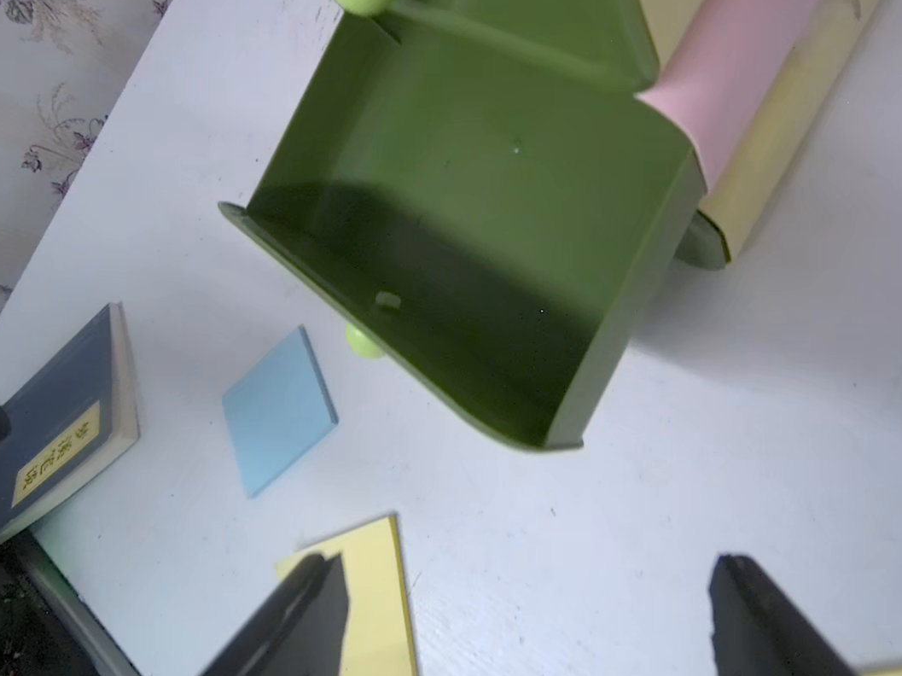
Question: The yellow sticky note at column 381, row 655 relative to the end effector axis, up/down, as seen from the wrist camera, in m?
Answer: Down by 0.220m

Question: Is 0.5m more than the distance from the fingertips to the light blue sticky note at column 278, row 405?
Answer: Yes

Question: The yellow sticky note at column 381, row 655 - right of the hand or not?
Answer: No

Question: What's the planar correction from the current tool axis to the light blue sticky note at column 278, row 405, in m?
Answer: Left by 0.160m, down by 0.168m

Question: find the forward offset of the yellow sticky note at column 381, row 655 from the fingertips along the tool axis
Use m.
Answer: Approx. 0.120m

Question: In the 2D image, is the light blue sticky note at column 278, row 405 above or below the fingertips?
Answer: Above

